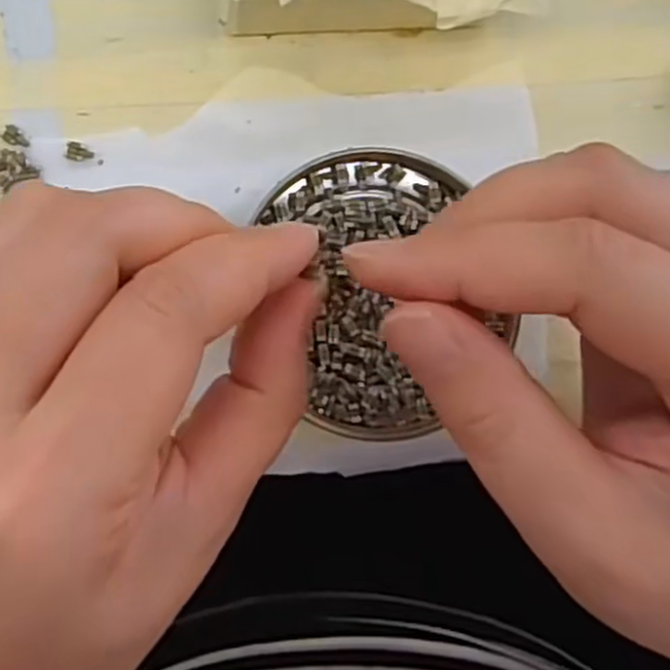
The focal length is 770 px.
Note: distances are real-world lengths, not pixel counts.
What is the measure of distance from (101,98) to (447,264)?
0.127m

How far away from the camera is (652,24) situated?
242 millimetres

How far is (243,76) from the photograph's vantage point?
22.4 centimetres

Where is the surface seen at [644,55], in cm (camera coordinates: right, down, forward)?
(9.3, -8.7, 24.2)

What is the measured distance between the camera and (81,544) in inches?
5.06

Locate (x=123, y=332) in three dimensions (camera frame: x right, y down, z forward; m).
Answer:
(-0.036, -0.001, 0.129)

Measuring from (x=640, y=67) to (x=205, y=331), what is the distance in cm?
17.5

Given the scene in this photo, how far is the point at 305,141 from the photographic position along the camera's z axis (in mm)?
227

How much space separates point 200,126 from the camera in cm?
22.3

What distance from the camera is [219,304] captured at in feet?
0.461

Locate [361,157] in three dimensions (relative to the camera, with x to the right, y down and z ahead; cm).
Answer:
(0.7, -5.2, 22.3)

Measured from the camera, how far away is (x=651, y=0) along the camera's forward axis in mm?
241

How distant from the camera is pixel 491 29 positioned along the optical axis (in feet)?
0.769

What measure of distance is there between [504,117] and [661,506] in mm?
119

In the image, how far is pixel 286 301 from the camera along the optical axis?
0.547ft
